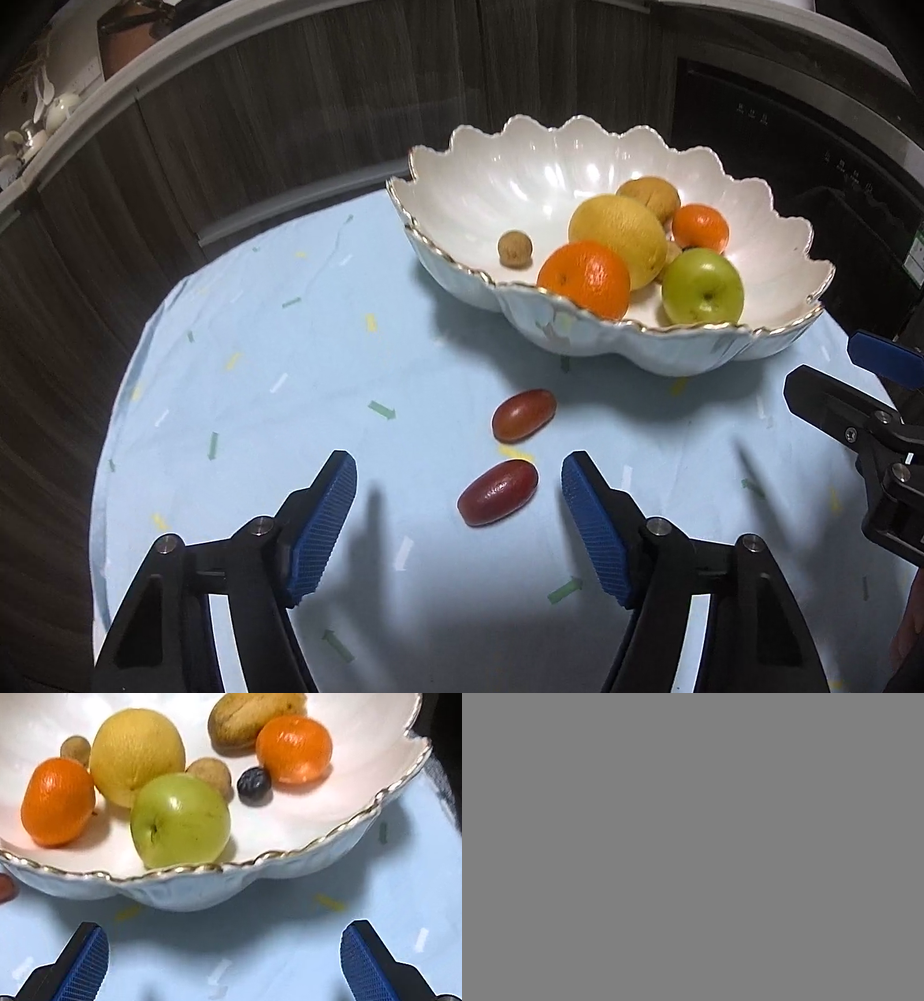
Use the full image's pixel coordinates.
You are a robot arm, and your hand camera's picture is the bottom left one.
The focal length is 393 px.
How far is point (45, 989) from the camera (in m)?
0.081
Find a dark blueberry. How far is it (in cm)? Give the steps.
Pixel: (253, 784)
Edges: (251, 768), (257, 806)
Apparent size = √((257 - 251)² + (806 - 768)²) = 38 px
True size ≈ 2.2 cm
Depth = focal length × true size / apparent size = 393 × 2.2 / 38 = 22.8 cm
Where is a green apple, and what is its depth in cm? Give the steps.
Pixel: (178, 820)
Edges: (129, 824), (230, 816)
Apparent size = √((230 - 129)² + (824 - 816)²) = 101 px
True size ≈ 4.7 cm
Depth = focal length × true size / apparent size = 393 × 4.7 / 101 = 18.3 cm
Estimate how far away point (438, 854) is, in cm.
19.8
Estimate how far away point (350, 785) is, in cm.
22.0
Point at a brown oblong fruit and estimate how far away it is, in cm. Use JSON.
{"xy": [255, 713], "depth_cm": 24.6}
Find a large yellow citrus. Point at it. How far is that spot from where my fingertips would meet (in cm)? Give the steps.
Where the fingertips would meet: pixel (227, 931), depth ≈ 12.9 cm
Large yellow citrus: pixel (137, 755), depth ≈ 19.4 cm
Forward = object depth - fingertip depth = 19.4 - 12.9 = 6.5 cm
Right of the fingertips ≈ -4.5 cm
Down from the fingertips ≈ -7.1 cm
Distance = √(forward² + right² + down²) = √(6.5² + (-4.5)² + (-7.1)²) = 10.6 cm
